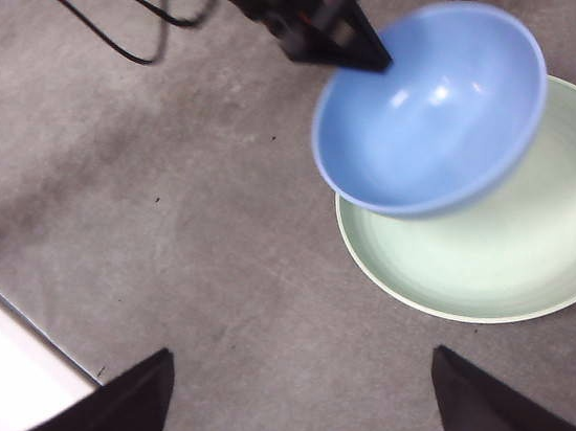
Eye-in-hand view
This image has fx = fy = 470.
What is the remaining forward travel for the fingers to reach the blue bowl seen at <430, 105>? 229 millimeters more.
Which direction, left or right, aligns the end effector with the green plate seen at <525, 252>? The answer is right.
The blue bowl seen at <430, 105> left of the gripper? No.
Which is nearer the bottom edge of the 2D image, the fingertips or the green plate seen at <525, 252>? The fingertips are nearer the bottom of the 2D image than the green plate seen at <525, 252>.
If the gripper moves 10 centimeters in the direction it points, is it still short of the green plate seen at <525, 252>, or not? Yes.
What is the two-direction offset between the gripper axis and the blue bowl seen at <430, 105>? To line the gripper up with the blue bowl seen at <430, 105> in its own frame, it should move 86 millimeters right and 48 millimeters up.
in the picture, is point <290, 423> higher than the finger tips No.
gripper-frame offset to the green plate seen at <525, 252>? It's 149 millimeters right, 45 millimeters down and 192 millimeters forward in the gripper's frame.
